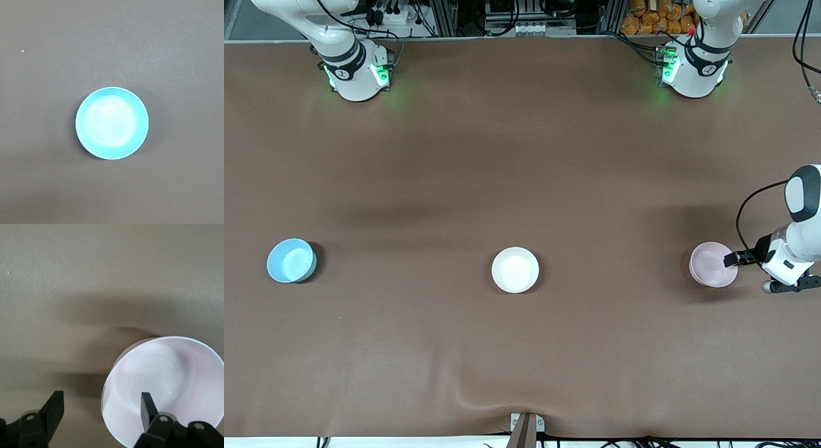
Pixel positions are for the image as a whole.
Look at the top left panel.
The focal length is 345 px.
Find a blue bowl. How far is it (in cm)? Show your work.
Location: (112, 124)
Edges: (76, 123), (148, 123)
Apparent size = 148 − 76 = 72 px
Physical size ≈ 12.1 cm
Depth = focal length × physical size / apparent size = 345 × 12.1 / 72 = 58.0 cm
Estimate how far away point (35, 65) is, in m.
0.598
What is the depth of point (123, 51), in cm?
59.1
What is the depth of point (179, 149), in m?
0.607
